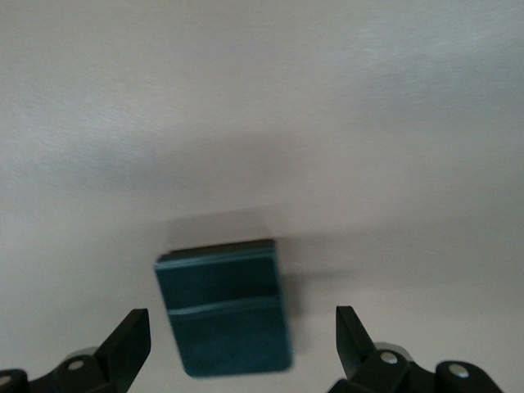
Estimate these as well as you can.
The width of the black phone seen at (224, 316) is 6.5 centimetres.
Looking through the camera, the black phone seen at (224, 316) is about 17.9 centimetres away.
